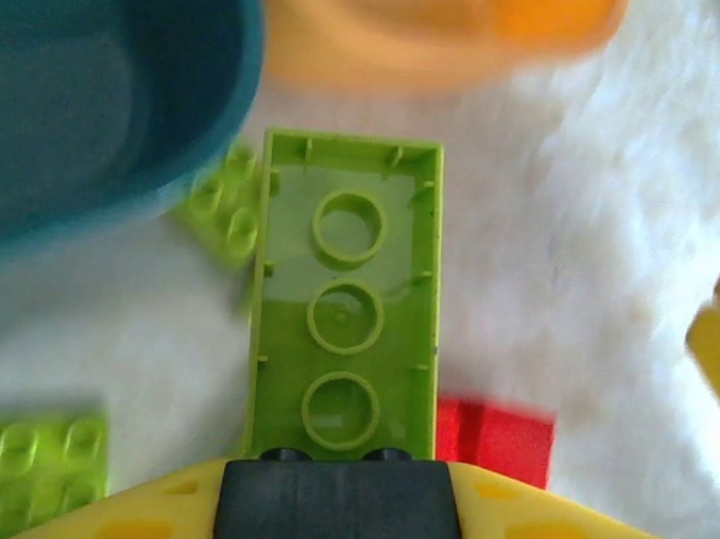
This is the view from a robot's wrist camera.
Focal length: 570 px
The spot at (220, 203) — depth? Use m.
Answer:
0.173m, roughly.
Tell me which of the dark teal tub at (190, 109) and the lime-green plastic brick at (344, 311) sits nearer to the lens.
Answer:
The lime-green plastic brick is nearer the lens.
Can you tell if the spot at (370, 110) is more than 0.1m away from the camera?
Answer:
yes
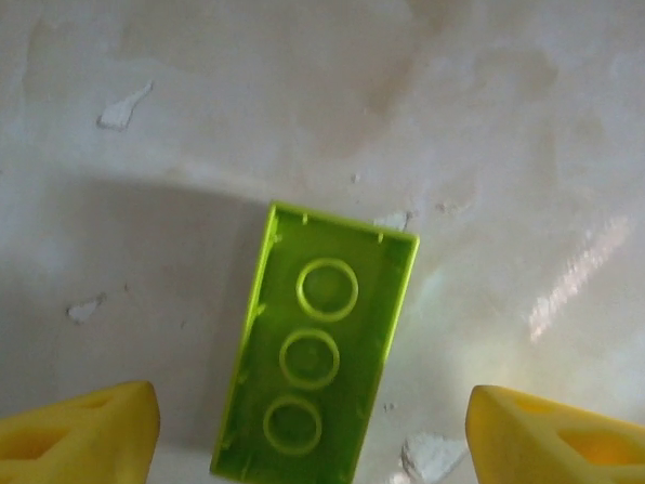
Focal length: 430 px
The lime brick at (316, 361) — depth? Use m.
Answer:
0.092m, roughly.
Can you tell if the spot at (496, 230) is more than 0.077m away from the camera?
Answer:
yes
